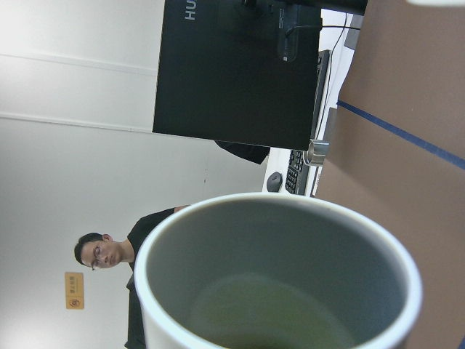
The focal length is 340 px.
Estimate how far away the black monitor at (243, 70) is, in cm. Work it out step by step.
True span ~ 31.5 cm
Edge pixels: (159, 62), (316, 77)
Apparent span = sqrt((316 - 159)**2 + (77 - 62)**2) = 158 px
Distance = focal length * true span / apparent span = 340 * 31.5 / 158 = 67.8 cm
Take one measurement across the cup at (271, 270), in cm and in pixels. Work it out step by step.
True span ~ 9.3 cm
Edge pixels: (135, 270), (417, 270)
Apparent span = 417 - 135 = 282 px
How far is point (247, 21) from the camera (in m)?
0.658
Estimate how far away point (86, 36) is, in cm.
232.7
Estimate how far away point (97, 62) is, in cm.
238.4
